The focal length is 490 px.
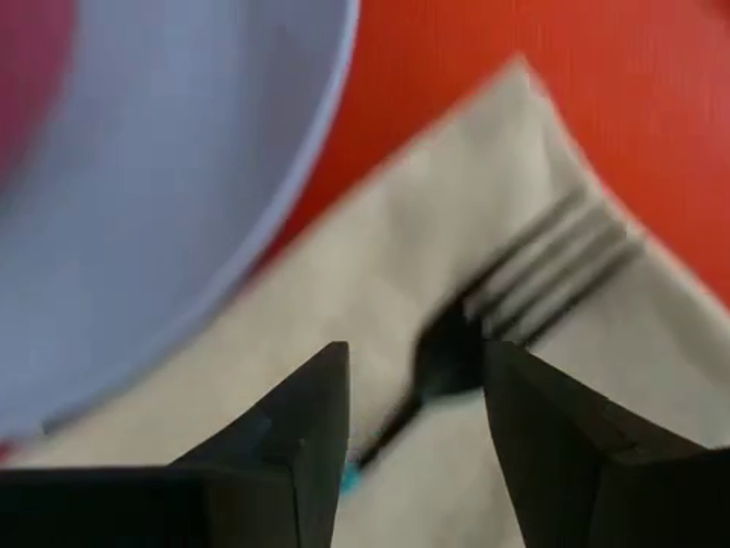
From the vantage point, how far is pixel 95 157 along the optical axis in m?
0.16

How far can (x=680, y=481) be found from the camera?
0.05 meters

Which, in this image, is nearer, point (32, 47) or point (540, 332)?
point (540, 332)

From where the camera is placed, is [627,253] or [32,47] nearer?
[627,253]

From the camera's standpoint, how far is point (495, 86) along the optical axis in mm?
150

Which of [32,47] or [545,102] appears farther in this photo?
[32,47]

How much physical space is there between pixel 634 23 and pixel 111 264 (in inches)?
7.09

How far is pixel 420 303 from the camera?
146 mm

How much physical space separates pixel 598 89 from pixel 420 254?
76 millimetres

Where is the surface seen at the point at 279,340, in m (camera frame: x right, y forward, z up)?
(-0.025, 0.145, -0.019)

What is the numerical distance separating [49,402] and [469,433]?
0.408 ft

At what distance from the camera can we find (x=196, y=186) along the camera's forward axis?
0.504 ft

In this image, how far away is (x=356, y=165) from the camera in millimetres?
153

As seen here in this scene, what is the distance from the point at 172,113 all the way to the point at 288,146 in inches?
1.76

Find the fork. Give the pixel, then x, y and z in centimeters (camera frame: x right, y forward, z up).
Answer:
(511, 297), at (4.2, 14.2, -0.7)

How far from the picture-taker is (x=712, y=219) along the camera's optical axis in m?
0.14

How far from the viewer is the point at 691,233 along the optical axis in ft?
0.47

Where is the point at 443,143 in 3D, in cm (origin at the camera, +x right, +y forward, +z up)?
(2.3, 14.6, 3.9)
